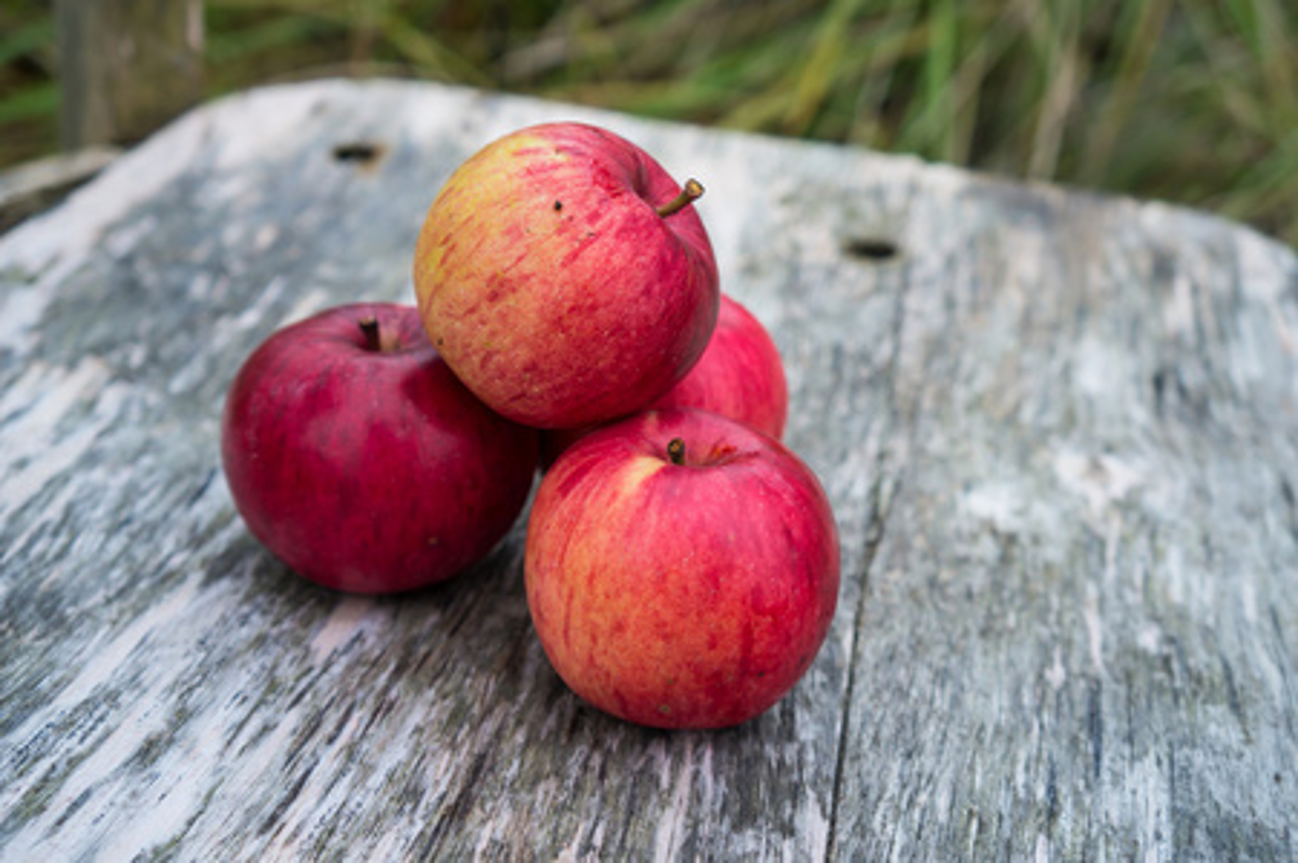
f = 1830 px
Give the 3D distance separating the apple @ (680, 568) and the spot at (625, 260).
2.8 inches.
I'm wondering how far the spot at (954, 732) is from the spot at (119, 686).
7.8 inches.
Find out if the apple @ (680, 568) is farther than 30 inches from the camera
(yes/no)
No.
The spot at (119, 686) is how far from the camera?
16.8 inches.
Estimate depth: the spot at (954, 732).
17.2 inches.
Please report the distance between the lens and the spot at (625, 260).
16.2 inches.
